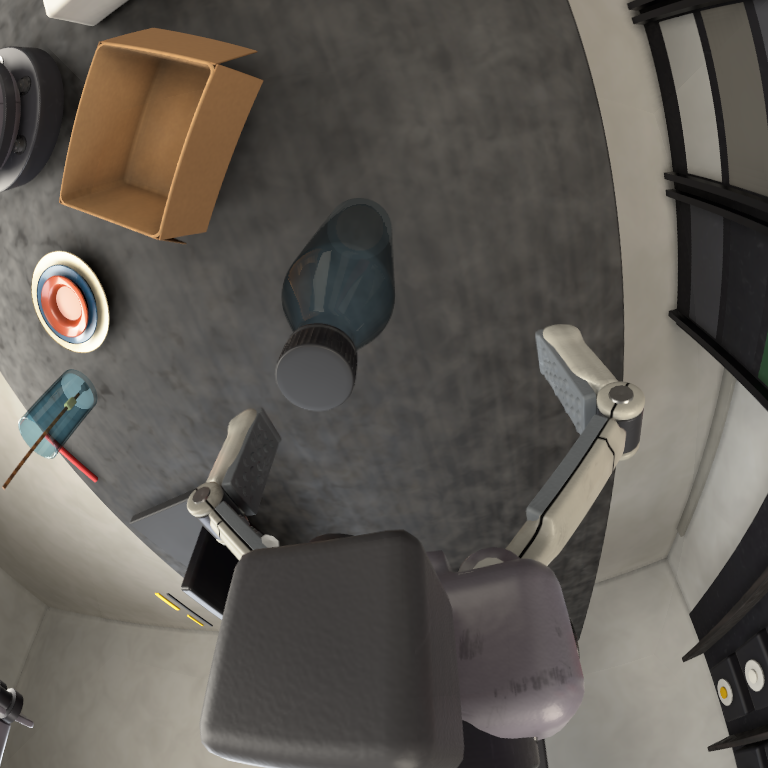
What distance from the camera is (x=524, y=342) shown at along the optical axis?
1.605 ft

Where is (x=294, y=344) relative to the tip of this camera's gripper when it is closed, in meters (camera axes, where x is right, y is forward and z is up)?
(-0.041, 0.029, 0.017)

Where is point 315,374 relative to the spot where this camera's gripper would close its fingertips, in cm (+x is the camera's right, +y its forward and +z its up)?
(-3.3, 3.3, 0.5)

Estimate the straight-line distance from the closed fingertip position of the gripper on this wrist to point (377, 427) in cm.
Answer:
44.4

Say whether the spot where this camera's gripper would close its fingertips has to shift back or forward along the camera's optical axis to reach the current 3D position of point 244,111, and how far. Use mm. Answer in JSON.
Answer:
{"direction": "forward", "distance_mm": 154}

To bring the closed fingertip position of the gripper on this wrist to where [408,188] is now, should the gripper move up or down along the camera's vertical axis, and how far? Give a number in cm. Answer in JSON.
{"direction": "up", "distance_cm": 20.7}

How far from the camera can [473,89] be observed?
32.3 cm

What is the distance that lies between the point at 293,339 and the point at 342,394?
0.03m

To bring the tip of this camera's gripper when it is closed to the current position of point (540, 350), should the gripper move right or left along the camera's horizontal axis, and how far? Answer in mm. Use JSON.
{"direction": "right", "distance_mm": 43}

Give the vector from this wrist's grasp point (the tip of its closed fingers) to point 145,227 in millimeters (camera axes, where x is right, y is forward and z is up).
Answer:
(-222, 171, 143)

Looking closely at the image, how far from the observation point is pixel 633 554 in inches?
94.20

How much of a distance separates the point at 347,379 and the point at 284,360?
27 millimetres

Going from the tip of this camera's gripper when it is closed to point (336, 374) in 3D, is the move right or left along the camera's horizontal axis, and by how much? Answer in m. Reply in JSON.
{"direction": "left", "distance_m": 0.024}

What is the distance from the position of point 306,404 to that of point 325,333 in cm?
3.2

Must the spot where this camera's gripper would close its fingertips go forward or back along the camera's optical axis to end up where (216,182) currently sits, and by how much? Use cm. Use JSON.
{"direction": "forward", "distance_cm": 19.0}

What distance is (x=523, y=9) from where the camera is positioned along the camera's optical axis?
0.869 ft

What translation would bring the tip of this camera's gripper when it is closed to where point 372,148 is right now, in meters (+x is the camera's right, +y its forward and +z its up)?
(-0.017, 0.234, 0.243)

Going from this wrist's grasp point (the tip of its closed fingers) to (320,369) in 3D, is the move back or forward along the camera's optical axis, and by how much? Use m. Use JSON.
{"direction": "forward", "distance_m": 0.032}

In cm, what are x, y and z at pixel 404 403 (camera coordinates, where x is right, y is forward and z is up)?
(2.8, 54.4, -2.7)

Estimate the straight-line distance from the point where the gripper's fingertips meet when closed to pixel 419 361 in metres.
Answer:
0.38
